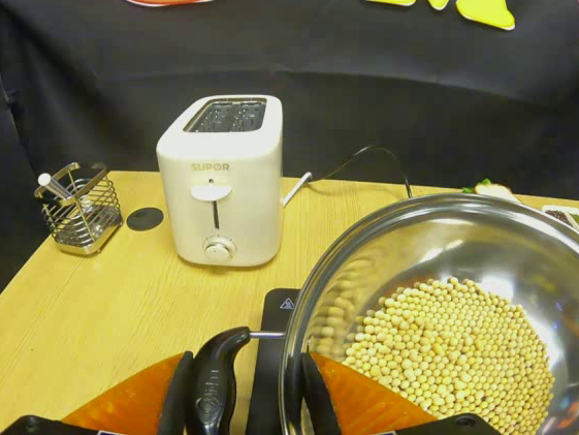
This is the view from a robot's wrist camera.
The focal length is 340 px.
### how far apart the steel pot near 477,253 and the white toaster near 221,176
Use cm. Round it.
roughly 23 cm

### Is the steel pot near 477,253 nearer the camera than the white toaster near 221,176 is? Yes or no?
yes

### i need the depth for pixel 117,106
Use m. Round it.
roughly 0.51 m

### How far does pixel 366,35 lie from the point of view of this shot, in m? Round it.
roughly 0.47 m

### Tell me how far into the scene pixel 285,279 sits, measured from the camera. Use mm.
roughly 354 mm

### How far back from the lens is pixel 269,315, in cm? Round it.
roughly 26 cm

